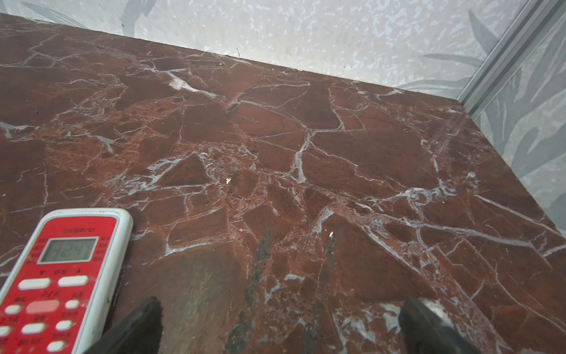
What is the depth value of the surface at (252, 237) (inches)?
7.5in
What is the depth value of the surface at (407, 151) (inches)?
11.7in
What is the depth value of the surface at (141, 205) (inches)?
7.5in
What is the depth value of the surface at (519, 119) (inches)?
14.4in
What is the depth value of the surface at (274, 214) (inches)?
8.2in
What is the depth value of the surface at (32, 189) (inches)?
7.2in
